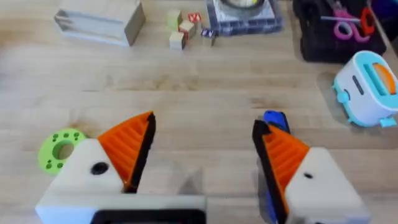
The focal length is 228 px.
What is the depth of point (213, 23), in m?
0.562
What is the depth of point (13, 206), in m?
0.390
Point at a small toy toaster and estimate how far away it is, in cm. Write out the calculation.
Pixel: (367, 87)
Edges: (365, 50), (365, 126)
Size in pixels = 126 − 50 = 76 px
Actual size ≈ 14.8 cm
Depth = focal length × actual size / size in pixels = 228 × 14.8 / 76 = 44.4 cm
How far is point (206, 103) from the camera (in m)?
0.489
